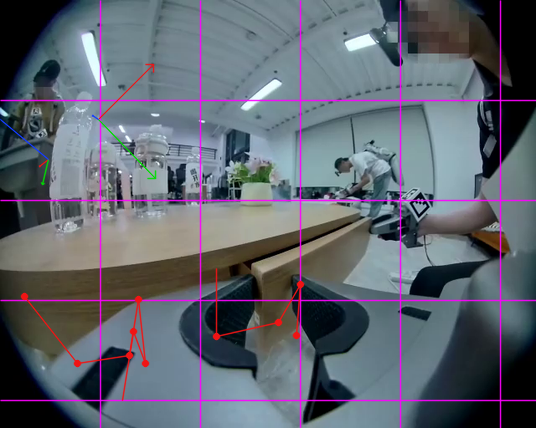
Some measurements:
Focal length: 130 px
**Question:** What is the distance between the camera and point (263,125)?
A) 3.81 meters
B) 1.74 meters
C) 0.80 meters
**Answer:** A

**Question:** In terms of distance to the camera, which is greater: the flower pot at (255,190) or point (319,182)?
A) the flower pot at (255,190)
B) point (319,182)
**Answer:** B

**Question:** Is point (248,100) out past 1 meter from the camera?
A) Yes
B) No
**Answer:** A

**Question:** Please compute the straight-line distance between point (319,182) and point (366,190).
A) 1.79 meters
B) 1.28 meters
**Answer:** B

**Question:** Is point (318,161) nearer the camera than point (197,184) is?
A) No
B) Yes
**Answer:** A

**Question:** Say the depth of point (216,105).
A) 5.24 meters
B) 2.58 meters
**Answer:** B

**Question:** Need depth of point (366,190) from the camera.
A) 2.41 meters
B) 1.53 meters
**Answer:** A

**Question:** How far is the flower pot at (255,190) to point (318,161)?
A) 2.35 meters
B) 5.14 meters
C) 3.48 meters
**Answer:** C

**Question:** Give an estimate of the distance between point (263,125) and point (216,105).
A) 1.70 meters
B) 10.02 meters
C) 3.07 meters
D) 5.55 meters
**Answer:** A

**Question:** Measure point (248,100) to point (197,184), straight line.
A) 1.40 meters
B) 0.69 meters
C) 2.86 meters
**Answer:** C

